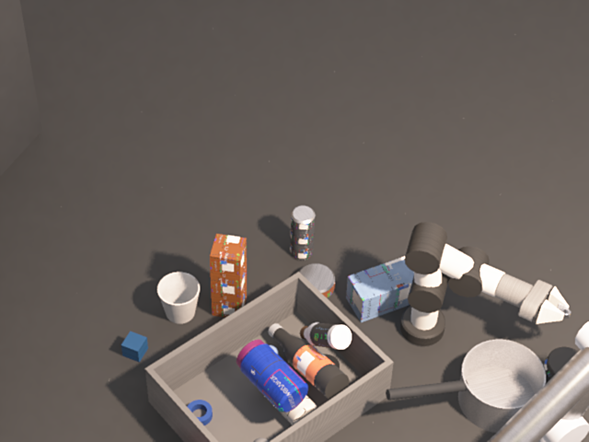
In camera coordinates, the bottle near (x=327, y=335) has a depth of 2.69 m.
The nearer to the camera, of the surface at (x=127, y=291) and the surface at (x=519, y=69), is the surface at (x=127, y=291).
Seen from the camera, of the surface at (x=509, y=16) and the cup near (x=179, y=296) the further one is the surface at (x=509, y=16).
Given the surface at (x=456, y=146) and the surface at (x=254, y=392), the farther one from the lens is the surface at (x=456, y=146).
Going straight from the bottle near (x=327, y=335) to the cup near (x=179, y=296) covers 0.40 m.
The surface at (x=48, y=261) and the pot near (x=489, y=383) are 1.02 m apart.
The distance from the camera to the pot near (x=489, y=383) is 2.81 m.
